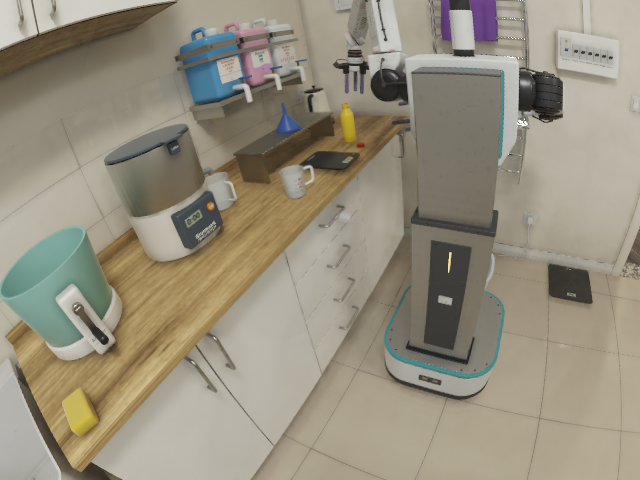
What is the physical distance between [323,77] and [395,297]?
1425 mm

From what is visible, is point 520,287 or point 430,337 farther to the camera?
point 520,287

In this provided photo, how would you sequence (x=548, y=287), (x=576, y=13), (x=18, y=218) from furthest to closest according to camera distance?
(x=548, y=287), (x=576, y=13), (x=18, y=218)

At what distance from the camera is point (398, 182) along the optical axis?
1.89 meters

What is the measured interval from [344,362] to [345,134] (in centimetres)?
110.9

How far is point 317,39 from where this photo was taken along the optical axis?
5.755ft

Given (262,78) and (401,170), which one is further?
(401,170)

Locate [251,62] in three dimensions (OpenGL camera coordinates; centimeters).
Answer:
(-28.7, 74.4, -121.6)

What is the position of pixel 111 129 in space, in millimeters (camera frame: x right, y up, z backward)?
(-735, 390, -949)

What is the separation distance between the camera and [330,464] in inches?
44.31

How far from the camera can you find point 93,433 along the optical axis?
470 millimetres

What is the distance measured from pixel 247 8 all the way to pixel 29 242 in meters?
1.42

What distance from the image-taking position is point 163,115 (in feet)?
3.69

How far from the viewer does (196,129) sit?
128.3 centimetres

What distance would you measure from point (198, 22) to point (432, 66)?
1027mm

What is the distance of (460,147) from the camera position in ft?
2.40

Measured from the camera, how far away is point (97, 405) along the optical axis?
0.53 metres

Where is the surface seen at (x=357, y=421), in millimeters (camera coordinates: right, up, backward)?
(164, -792, -1274)

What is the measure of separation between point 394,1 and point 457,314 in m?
1.58

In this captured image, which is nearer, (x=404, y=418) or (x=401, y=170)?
(x=404, y=418)

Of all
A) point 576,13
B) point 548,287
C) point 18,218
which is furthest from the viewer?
point 548,287

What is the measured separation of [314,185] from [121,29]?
0.92 m

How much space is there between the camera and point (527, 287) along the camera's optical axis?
5.516 ft
